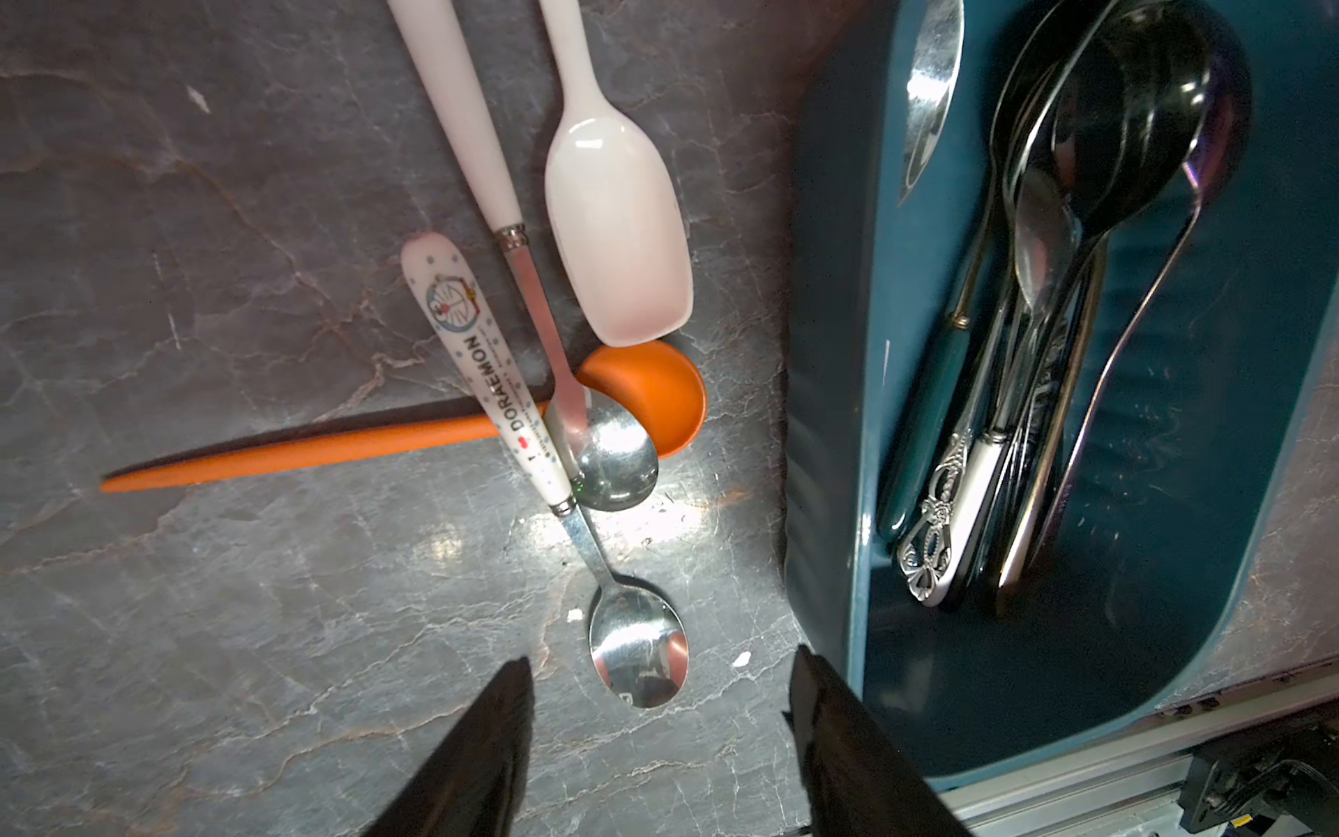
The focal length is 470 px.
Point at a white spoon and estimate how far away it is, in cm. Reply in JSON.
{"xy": [616, 219], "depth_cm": 14.0}
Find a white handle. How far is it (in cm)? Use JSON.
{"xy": [443, 286], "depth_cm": 12.1}
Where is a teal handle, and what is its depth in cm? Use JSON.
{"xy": [941, 370], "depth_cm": 18.2}
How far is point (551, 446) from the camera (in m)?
0.150
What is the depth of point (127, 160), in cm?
11.9
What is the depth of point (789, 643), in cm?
21.4
